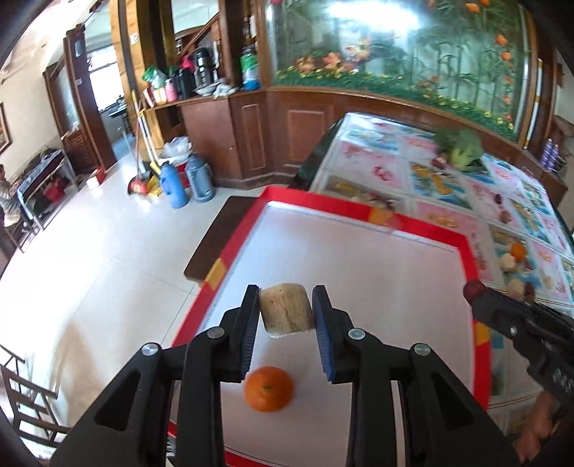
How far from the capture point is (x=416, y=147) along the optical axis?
42.9 centimetres

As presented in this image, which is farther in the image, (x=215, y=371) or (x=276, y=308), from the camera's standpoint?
(x=276, y=308)

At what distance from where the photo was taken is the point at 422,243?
8.95 inches

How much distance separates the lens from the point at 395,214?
0.221m

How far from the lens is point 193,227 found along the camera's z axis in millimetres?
1359

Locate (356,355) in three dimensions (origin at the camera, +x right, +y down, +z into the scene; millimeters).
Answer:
(27, 45, 71)

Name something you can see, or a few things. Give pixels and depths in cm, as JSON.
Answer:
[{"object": "tray", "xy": [358, 212], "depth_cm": 23.6}, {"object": "orange", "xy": [268, 388], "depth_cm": 10.9}]

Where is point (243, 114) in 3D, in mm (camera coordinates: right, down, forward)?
(-252, -758, 1199)

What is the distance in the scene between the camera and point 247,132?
1.297m

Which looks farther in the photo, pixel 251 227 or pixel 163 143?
pixel 163 143

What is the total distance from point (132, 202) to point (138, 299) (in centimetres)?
109.4

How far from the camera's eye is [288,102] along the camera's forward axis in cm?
115.8

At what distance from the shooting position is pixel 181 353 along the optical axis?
0.070 metres

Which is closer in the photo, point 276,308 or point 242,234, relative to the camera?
point 276,308

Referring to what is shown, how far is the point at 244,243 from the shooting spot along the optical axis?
21.9 cm

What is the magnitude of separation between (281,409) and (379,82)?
4.664ft

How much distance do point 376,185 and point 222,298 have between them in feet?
0.897

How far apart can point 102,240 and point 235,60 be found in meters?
1.640
